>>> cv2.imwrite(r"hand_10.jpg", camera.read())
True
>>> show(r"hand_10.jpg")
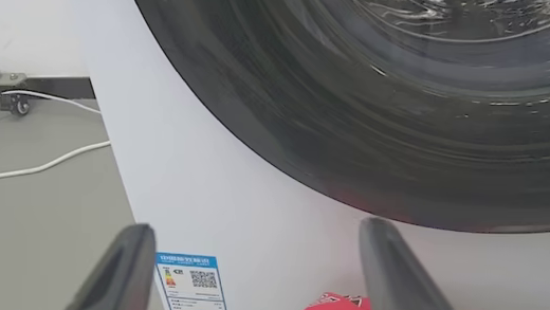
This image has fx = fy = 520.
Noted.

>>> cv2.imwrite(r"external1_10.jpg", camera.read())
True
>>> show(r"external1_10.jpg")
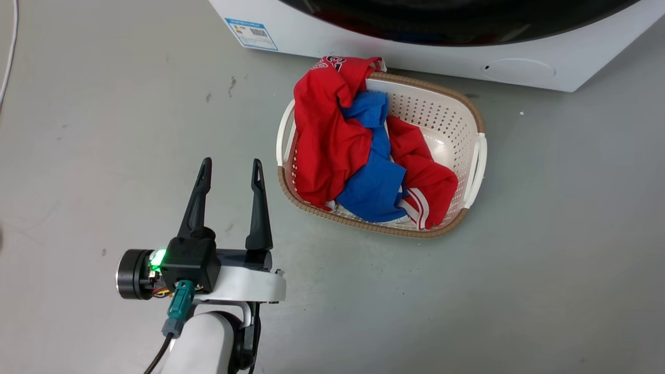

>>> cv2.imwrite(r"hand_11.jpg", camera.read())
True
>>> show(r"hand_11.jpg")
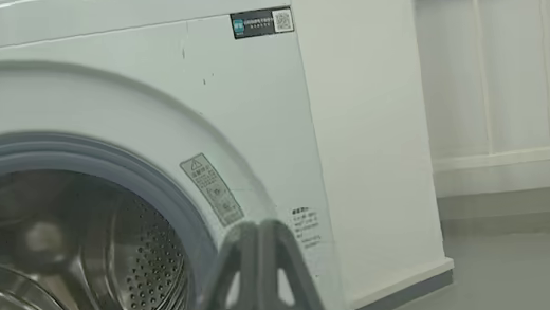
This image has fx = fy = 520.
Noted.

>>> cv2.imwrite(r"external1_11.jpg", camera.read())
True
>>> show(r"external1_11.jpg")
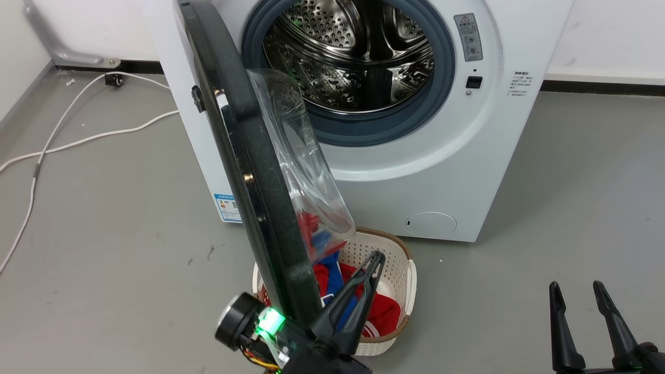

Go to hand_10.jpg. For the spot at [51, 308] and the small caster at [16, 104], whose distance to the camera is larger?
The small caster at [16, 104]
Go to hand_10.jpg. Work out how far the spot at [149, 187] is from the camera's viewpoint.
About 47.7 cm
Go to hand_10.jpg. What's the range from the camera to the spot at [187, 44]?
About 34.9 cm
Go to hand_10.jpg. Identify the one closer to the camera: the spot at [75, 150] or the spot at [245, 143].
The spot at [245, 143]
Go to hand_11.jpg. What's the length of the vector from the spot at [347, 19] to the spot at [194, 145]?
About 82.7 cm
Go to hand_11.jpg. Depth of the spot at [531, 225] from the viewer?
About 174.0 cm
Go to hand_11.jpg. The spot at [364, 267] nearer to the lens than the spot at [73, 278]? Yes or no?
No
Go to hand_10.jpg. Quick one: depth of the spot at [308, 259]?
About 50.0 cm
